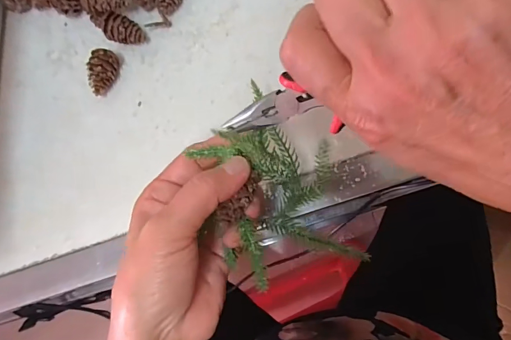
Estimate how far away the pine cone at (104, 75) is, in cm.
31.0
